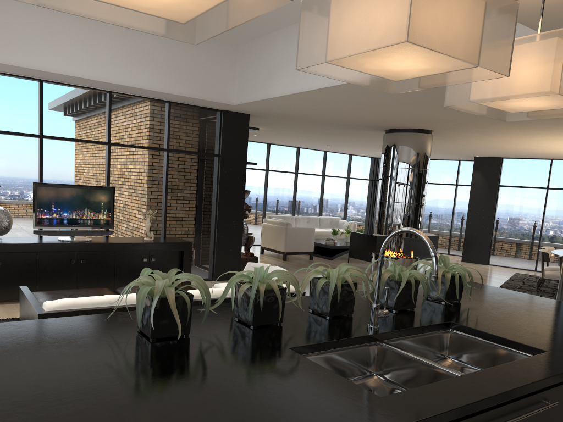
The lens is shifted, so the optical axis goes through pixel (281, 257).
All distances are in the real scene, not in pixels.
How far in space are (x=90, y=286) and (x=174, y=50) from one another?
3286mm

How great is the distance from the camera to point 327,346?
1728 mm

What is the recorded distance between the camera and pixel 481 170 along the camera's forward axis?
1237 cm

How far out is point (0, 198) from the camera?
6135 mm

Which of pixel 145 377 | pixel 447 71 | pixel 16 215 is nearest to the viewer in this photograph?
pixel 145 377

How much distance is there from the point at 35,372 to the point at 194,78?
608cm

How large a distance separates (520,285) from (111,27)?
8459mm

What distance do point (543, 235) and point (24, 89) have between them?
11.3m

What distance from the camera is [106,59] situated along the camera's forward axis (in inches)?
236

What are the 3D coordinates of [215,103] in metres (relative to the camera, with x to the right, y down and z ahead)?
(-0.96, -2.24, 7.06)

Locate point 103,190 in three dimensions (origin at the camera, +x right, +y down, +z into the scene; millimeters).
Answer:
(-2342, -874, 6371)

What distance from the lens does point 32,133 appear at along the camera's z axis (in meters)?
6.23

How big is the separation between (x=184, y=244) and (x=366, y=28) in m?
5.56

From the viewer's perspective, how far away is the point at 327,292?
2035 millimetres

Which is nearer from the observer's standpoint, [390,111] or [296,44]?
[296,44]

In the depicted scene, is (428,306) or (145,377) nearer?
(145,377)

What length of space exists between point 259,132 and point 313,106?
12.8 ft

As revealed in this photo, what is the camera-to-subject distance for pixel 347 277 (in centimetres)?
202

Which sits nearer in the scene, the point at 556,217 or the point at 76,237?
the point at 76,237

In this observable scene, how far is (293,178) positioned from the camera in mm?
13561

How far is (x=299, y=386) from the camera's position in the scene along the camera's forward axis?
4.31ft

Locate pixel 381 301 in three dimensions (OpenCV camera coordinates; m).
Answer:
(0.47, 0.21, 2.30)

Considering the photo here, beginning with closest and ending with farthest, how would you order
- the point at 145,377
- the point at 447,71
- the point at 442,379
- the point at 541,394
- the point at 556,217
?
the point at 145,377, the point at 541,394, the point at 442,379, the point at 447,71, the point at 556,217
